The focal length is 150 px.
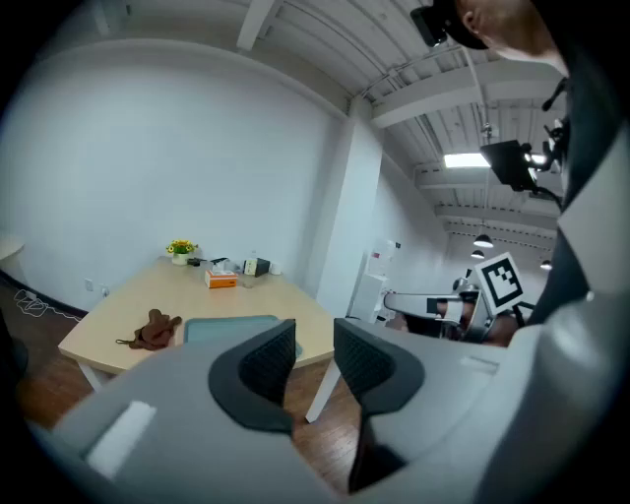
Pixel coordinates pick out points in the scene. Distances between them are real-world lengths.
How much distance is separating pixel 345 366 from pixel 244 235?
1259 millimetres

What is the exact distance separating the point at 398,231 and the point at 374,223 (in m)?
0.69

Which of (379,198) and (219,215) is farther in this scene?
(379,198)

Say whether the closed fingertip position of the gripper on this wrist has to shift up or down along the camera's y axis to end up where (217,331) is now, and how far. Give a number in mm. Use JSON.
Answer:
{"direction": "down", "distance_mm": 217}

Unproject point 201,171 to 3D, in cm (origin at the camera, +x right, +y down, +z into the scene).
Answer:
(-84.9, -58.6, 88.3)

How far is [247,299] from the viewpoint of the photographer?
0.67 metres

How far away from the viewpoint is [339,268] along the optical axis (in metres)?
1.49

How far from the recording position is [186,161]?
31.55 inches

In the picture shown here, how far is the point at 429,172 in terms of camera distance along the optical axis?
2.12m

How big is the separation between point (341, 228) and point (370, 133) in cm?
116.3

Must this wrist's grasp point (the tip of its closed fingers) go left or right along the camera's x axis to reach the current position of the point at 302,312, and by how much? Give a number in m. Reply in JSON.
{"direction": "left", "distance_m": 0.063}

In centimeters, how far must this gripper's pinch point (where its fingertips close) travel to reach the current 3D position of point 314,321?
59.1

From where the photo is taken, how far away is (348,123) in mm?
1315

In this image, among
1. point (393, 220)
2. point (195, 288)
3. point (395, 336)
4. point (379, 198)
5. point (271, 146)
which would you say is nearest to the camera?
point (395, 336)

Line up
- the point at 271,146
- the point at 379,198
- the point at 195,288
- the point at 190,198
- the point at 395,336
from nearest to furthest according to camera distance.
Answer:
the point at 395,336 < the point at 195,288 < the point at 190,198 < the point at 271,146 < the point at 379,198

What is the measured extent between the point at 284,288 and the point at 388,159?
2.15 m

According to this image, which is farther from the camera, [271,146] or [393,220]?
[393,220]

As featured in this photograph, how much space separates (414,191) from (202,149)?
319.5 cm

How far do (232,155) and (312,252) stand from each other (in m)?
1.15

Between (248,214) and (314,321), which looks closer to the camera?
(314,321)

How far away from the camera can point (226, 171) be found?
38.76 inches

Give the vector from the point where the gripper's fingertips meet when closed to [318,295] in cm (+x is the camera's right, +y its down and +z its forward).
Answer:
(3.5, 40.5, 131.2)

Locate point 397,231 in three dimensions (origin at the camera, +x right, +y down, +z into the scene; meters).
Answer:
(1.385, -0.294, 2.277)

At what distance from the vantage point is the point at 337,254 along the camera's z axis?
4.707 feet

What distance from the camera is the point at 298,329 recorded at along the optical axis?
551 mm

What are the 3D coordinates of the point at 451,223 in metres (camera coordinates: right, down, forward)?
(4.336, -0.806, 3.669)

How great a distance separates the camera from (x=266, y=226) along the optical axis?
125.7 cm
